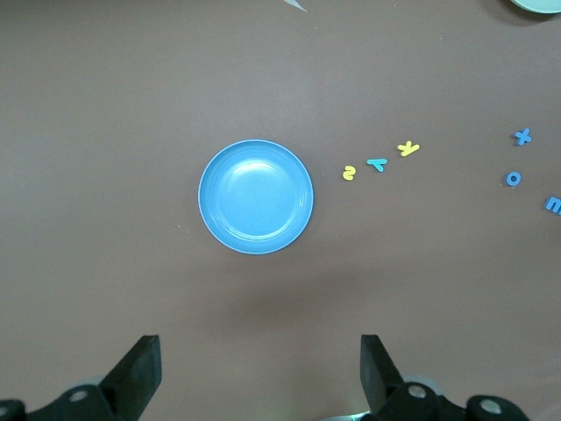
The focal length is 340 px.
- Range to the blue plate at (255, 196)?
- 23.6 in.
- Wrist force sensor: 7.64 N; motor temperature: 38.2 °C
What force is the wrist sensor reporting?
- 7.64 N
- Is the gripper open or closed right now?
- The gripper is open, with its two fingers spread wide apart.
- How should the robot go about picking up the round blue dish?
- Grip it gently by the rim and keep it level while lifting.
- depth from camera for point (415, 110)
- 23.2 in.
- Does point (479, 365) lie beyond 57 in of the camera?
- No.
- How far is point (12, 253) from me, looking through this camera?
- 24.3 in.
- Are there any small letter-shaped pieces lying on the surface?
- Yes, there are several.
